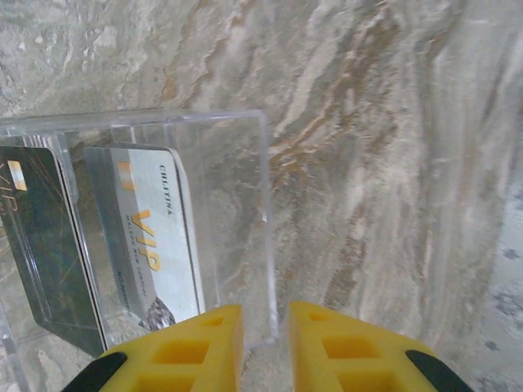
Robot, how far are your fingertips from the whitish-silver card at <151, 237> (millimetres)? 56 millimetres
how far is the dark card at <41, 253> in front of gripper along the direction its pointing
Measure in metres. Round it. 0.03 metres
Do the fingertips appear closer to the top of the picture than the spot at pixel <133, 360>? yes
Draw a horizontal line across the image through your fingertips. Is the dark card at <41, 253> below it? no
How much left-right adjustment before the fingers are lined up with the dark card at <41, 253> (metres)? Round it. left: 0.09 metres
